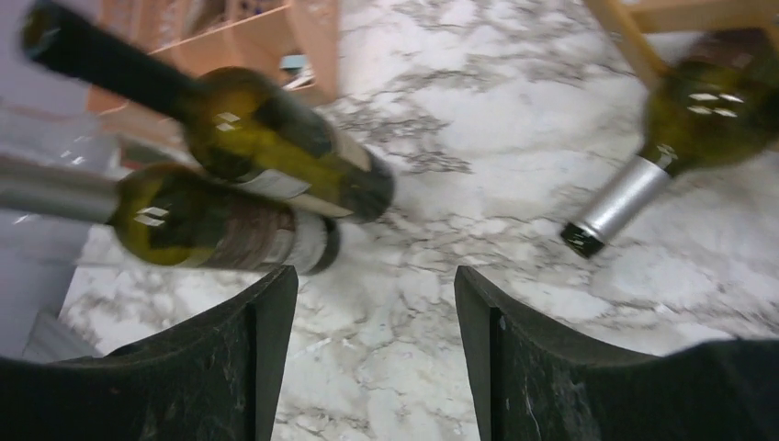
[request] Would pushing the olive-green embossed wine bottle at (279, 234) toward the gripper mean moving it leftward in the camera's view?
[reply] no
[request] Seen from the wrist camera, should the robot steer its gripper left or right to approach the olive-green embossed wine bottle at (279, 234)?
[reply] left
